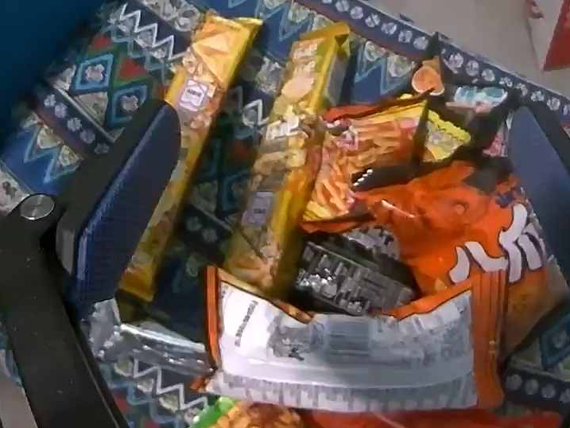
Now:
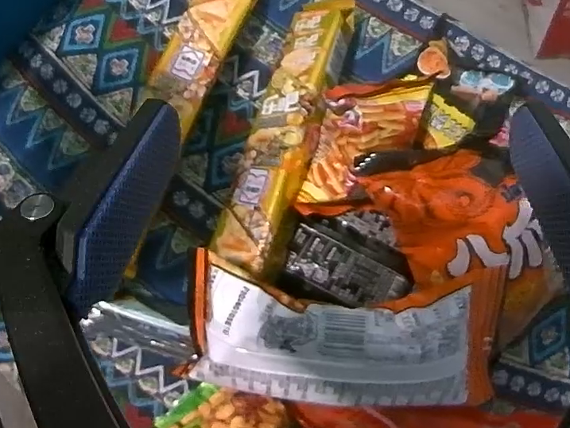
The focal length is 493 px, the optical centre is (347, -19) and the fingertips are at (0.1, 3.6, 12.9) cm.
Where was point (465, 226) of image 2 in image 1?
[462, 234]
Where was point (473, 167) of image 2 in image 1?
[467, 177]
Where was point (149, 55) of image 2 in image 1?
[157, 90]
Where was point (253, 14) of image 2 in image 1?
[254, 46]
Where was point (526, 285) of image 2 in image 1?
[528, 288]
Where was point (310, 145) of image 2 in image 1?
[312, 166]
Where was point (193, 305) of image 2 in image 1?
[207, 322]
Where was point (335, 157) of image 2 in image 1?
[336, 177]
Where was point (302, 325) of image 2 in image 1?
[308, 334]
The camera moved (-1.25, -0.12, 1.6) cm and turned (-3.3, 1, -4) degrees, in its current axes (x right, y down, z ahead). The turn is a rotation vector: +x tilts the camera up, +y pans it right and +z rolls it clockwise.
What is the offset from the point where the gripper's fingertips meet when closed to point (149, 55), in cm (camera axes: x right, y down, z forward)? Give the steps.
In image 1: (157, 90)
Lens distortion: too large to triangulate
Depth by eye ≈ 33.5 cm
Right of the camera ≈ -14.4 cm
Down from the camera ≈ 5.4 cm
From the fingertips = (right, down, depth) − fingertips = (-14.4, 5.4, 33.5) − (0.1, 3.6, 12.9) = (-14.5, 1.8, 20.6) cm
Would closing now pinch that exact spot? no
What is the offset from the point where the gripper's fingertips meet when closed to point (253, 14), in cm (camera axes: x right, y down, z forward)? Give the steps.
In image 1: (254, 46)
Lens distortion: too large to triangulate
Depth by eye ≈ 37.0 cm
Right of the camera ≈ -7.2 cm
Down from the camera ≈ 2.6 cm
From the fingertips = (right, down, depth) − fingertips = (-7.2, 2.6, 37.0) − (0.1, 3.6, 12.9) = (-7.3, -1.0, 24.1) cm
Would closing now pinch that exact spot? no
